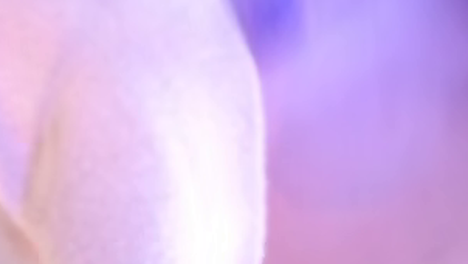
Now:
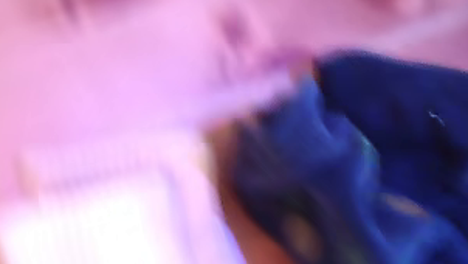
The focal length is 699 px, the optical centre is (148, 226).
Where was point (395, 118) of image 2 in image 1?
out of view
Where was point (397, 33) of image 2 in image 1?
out of view
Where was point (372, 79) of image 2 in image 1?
out of view
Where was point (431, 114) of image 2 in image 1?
out of view
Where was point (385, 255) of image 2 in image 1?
out of view
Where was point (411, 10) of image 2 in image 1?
out of view
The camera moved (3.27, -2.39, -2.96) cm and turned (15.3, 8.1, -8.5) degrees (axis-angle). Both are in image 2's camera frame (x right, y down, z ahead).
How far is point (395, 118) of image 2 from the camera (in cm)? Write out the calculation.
In image 1: out of view, so can't triangulate
Estimated depth: about 27.2 cm
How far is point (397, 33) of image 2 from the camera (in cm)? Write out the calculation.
In image 1: out of view, so can't triangulate
Estimated depth: about 30.4 cm
